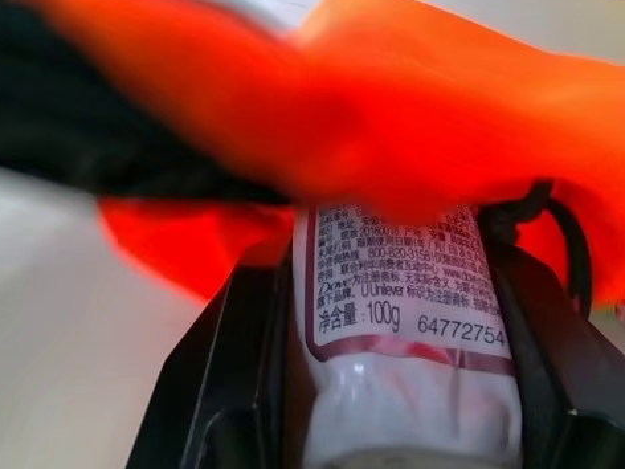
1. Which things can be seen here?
White labelled container, black gripper jaws, orange and black material, black cord, pale surface
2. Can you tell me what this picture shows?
A close-up of a black gripper holding a white Dove container with Chinese text on its label, with bright orange and black material partly covering the view.
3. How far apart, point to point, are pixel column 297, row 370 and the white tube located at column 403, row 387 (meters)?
0.014 m.
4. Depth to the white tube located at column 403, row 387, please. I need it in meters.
0.057 m.
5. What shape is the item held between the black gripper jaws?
Rounded, like a tube or bottle
